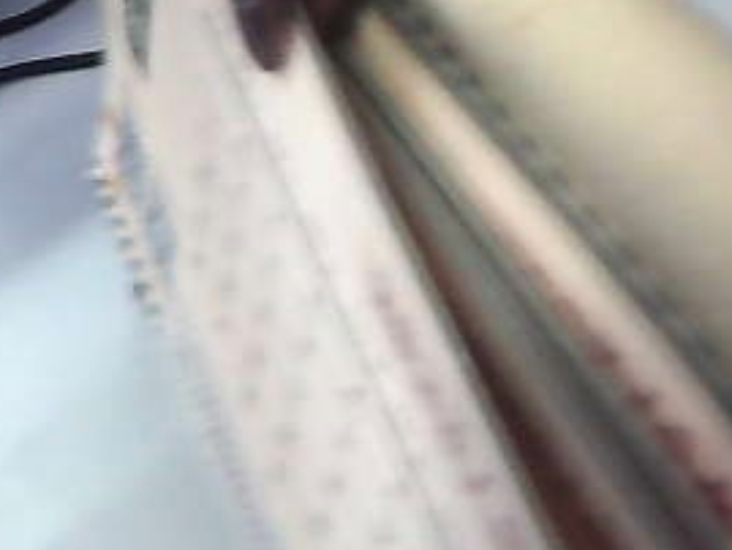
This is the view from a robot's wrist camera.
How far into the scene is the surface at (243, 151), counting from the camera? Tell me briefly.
It's 15.8 cm away.
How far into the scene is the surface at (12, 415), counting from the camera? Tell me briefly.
It's 28.6 cm away.
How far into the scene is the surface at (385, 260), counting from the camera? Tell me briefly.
It's 13.0 cm away.
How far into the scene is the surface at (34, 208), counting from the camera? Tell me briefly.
It's 32.5 cm away.
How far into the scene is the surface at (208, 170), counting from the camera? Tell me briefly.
It's 17.2 cm away.
